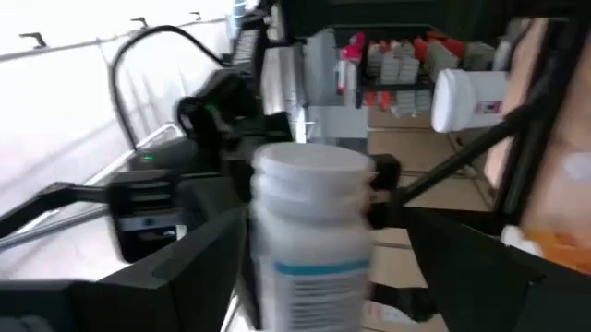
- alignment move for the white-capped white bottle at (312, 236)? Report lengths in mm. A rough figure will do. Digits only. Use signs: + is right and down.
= (-5, 2)
